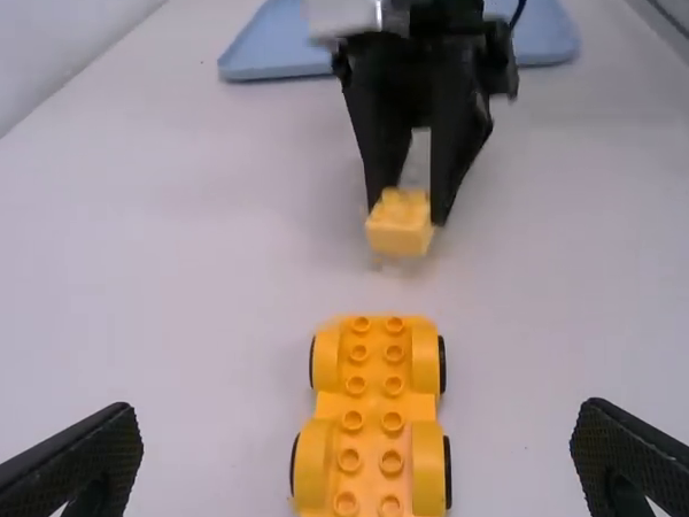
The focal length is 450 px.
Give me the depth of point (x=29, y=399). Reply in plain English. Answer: The range from the camera to point (x=29, y=399) is 23.7 centimetres.
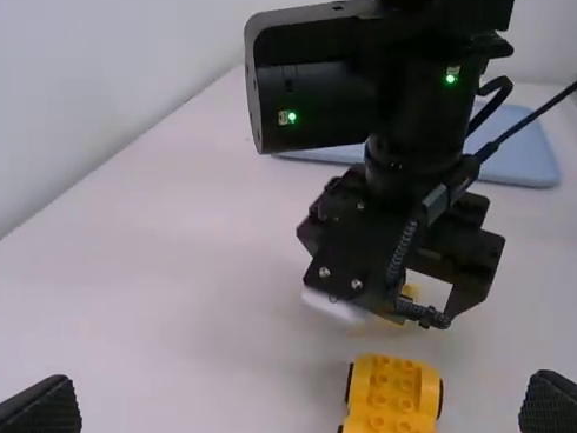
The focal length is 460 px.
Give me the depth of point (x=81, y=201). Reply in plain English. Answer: The range from the camera to point (x=81, y=201) is 53.9 centimetres.
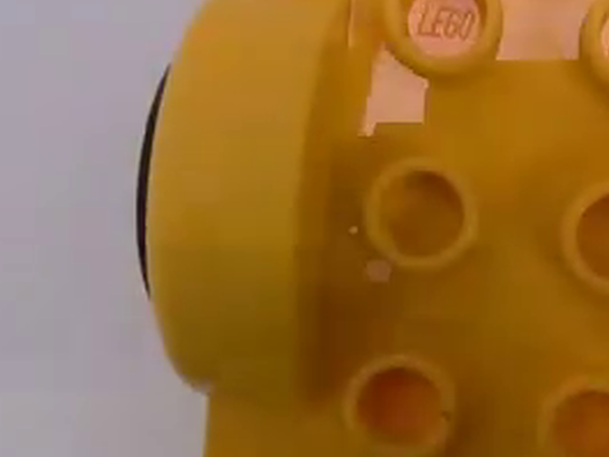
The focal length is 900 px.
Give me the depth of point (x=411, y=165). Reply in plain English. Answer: The range from the camera to point (x=411, y=165) is 7.0 centimetres.
